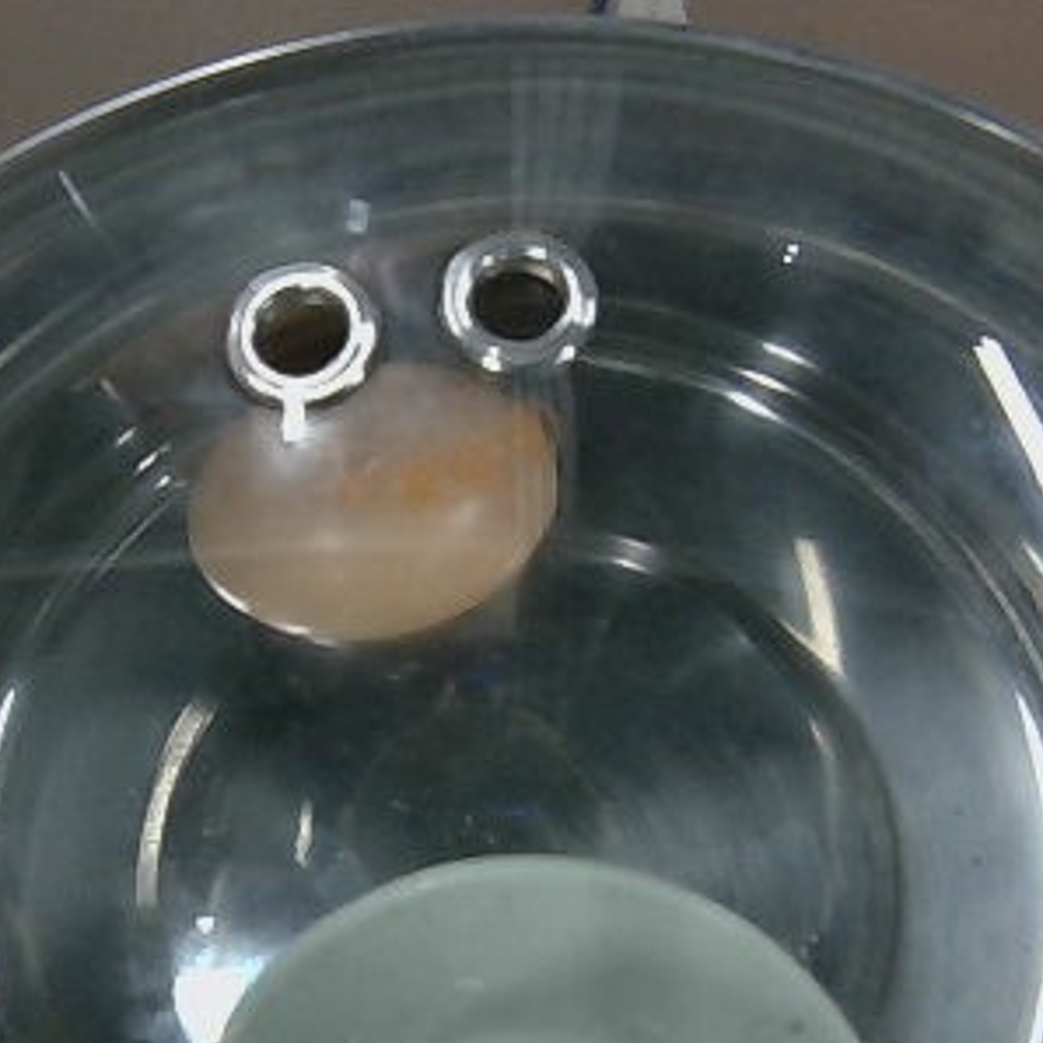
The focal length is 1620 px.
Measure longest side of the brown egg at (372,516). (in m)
0.06 meters
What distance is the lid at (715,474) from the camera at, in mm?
243 millimeters
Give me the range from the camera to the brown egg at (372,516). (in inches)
10 inches
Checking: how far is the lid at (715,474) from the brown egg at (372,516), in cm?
5 centimeters
